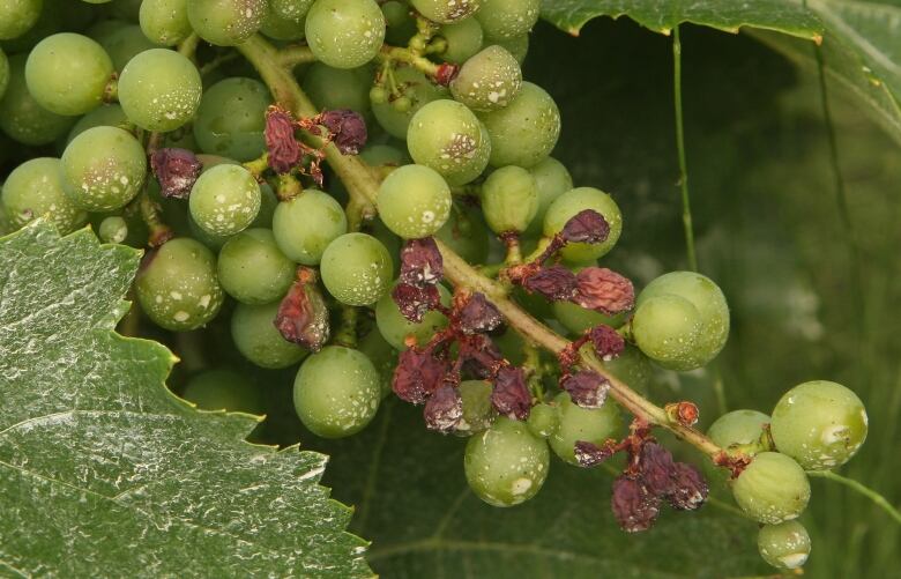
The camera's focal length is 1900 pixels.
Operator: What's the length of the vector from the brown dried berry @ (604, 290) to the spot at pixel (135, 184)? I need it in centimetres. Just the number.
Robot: 6.6
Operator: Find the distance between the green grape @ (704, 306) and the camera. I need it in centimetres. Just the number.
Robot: 26.0
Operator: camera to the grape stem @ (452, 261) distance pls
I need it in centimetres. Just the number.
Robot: 26.0
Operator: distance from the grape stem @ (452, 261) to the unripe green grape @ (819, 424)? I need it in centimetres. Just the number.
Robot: 5.4
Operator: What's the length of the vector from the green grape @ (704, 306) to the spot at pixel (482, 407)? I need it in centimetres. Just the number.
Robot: 3.3
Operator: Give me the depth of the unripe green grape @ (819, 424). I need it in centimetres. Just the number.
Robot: 24.7
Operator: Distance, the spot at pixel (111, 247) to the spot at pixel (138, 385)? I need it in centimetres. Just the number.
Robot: 1.9
